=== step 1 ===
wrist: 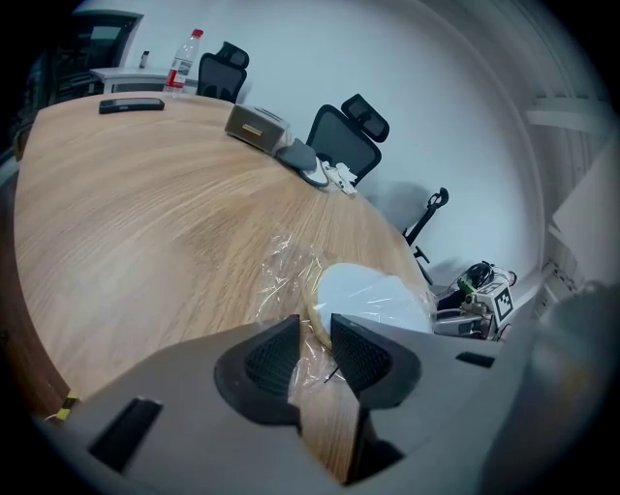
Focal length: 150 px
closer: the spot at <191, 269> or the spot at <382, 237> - The spot at <191, 269>.
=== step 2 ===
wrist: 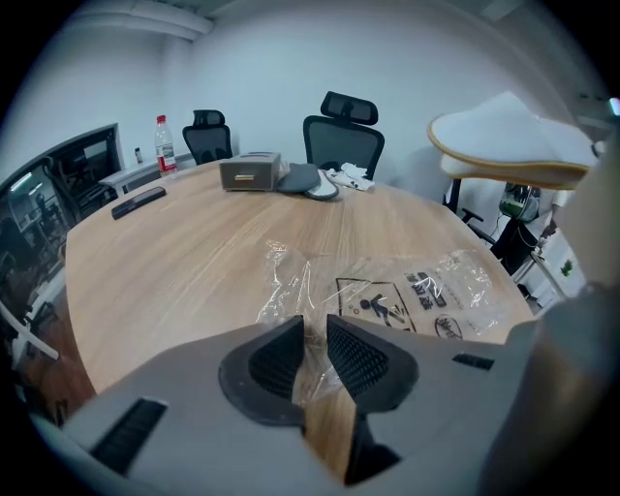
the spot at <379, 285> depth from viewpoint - 14.8 cm.
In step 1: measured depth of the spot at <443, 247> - 148.9 cm.
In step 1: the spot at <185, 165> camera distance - 13.0 cm.
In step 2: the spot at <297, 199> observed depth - 30.5 cm.
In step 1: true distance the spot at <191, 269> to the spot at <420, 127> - 167.3 cm.
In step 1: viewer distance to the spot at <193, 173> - 13.2 cm.
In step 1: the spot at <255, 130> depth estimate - 24.4 cm.
